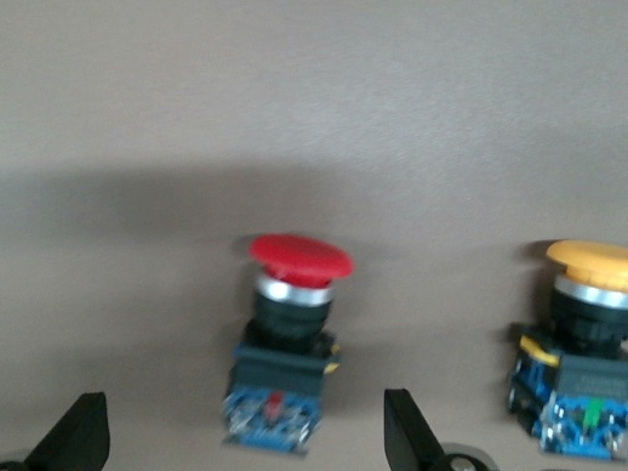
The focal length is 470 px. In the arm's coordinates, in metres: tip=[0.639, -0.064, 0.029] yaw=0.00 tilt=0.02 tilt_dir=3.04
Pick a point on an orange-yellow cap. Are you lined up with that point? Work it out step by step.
Orange-yellow cap: pixel (604, 262)
Going straight down, the gripper lands at: (247, 388)
Gap right in the image ≈ 0.128 m
Gap up in the image ≈ 0.045 m
Image right, in the arm's axes = (cos(yaw), sin(yaw)) = (cos(0.00), sin(0.00)) = (1.000, 0.000)
Image up, in the arm's axes = (-sin(yaw), cos(yaw)) = (0.000, 1.000)
Move = gap right · image right + gap up · image up = 0.128 · (1.000, 0.000) + 0.045 · (0.000, 1.000) = (0.128, 0.045) m
Goal = tip + move = (0.639, -0.064) + (0.128, 0.045) = (0.767, -0.019) m
Length of the move = √(0.128² + 0.045²) = 0.136 m
Lined up (within 0.02 m)? 0.136 ≥ 0.02, so no
